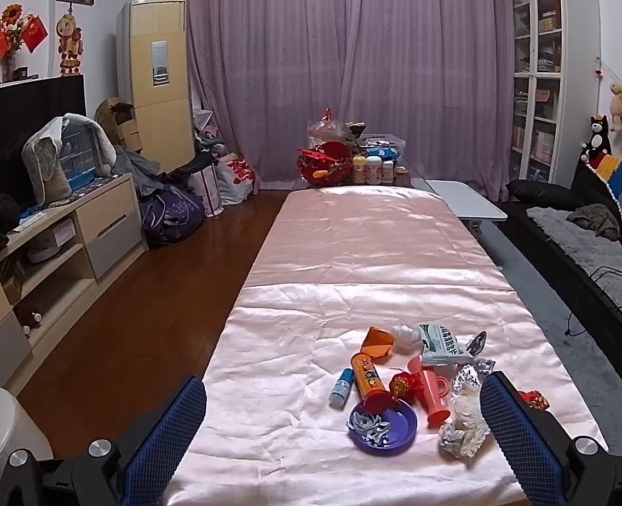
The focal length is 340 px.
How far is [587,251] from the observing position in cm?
106.0

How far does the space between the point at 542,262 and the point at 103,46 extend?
3073mm

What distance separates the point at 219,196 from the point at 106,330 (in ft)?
4.51

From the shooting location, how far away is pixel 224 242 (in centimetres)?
187.2

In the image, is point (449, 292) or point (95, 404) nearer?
point (449, 292)

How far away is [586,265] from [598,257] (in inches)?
4.09

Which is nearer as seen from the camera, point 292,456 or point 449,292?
point 292,456

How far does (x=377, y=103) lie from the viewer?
7.490 ft

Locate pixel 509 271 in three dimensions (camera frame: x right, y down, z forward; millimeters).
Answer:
(905, 72, 1354)

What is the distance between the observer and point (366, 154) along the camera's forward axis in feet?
4.28

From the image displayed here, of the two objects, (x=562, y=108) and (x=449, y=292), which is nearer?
(x=449, y=292)

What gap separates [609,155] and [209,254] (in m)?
2.31

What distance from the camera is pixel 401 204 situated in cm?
103.0

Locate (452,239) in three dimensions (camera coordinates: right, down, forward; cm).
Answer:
(34.9, -3.8, 78.5)

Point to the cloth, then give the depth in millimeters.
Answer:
[373,257], 715 millimeters

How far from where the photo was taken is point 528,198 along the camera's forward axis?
160.7 cm

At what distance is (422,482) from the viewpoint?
0.27 metres

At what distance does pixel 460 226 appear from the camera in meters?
0.86
